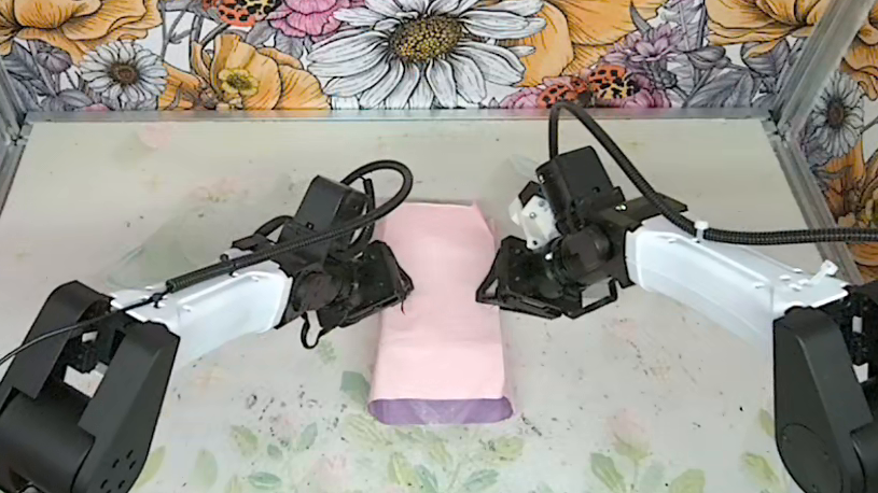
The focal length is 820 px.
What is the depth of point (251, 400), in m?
0.948
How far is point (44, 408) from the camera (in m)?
0.516
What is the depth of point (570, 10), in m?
1.152
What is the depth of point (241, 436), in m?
0.919
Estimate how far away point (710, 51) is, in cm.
121.0
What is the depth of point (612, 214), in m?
0.717
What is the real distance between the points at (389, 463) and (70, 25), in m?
0.744
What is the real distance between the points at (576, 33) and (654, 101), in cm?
20.5
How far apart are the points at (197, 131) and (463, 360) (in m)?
0.593
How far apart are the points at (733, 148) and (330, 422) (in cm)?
74.8
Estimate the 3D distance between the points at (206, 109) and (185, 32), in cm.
14.6
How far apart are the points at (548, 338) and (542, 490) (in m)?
0.192
